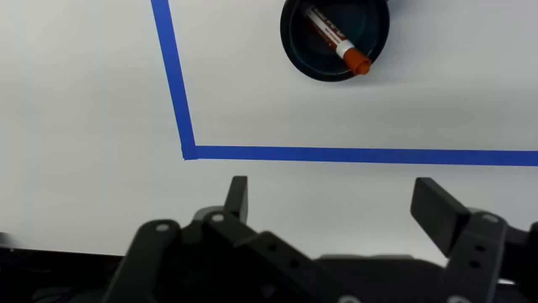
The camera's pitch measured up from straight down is 30 deg.
